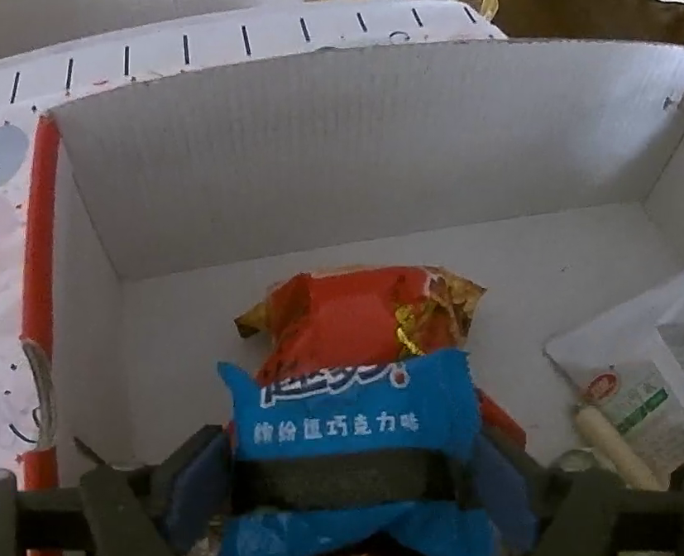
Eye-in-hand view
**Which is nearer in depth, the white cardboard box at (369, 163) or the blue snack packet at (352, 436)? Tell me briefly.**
It looks like the blue snack packet is nearer.

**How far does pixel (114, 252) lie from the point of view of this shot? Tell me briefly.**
Roughly 9.8 in from the viewpoint.

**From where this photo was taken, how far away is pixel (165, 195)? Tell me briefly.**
Depth: 9.1 in.

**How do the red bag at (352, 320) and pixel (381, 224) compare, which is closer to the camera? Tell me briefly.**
Should be the red bag at (352, 320).

